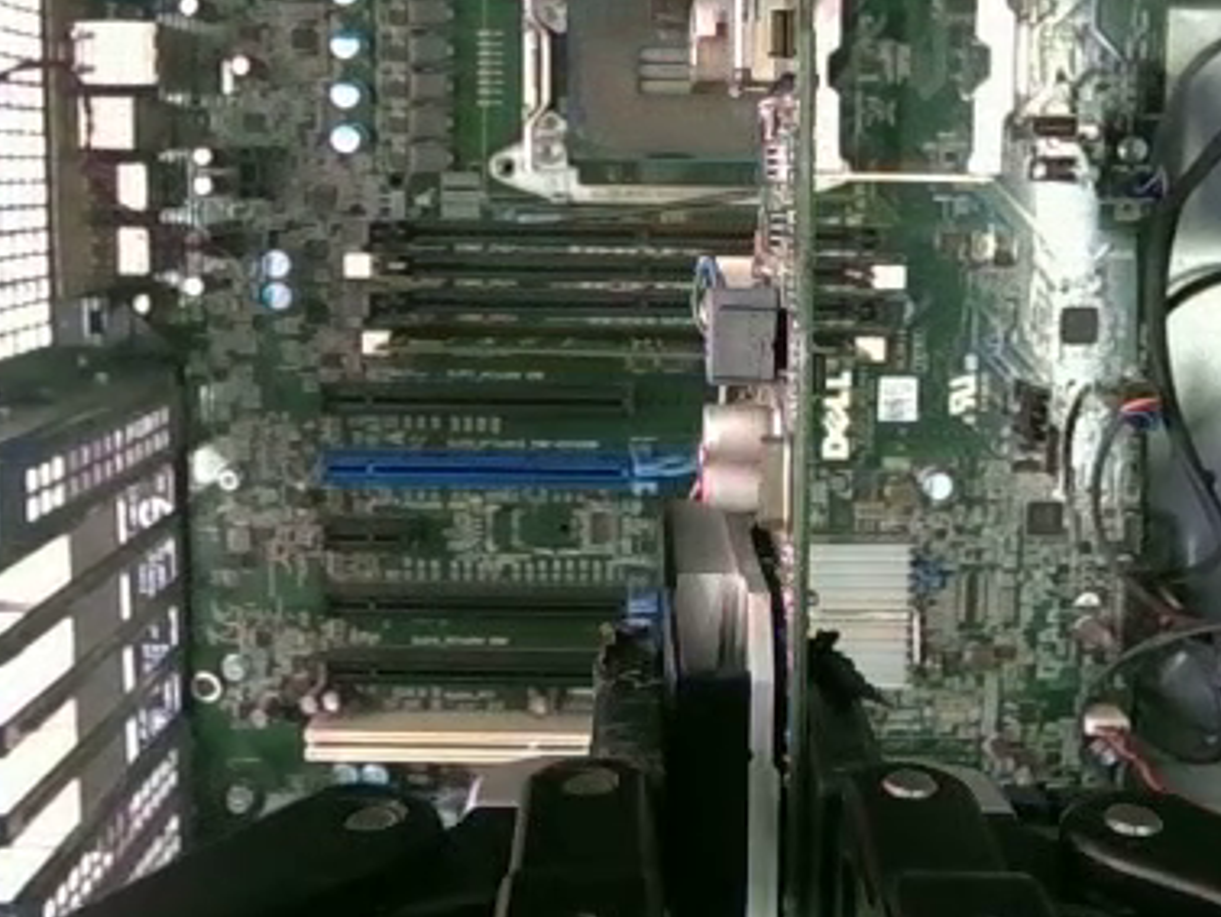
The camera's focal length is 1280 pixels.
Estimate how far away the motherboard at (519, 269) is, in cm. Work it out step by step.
Physical size ≈ 29.4 cm
Opposite edges: (117, 293), (1135, 233)
Size in pixels = √((1135 - 117)² + (293 - 233)²) = 1020 px
Depth = focal length · physical size / size in pixels = 1280 · 29.4 / 1020 = 36.9 cm
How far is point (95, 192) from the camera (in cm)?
35.2
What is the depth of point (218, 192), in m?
0.366
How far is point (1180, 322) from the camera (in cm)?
38.4
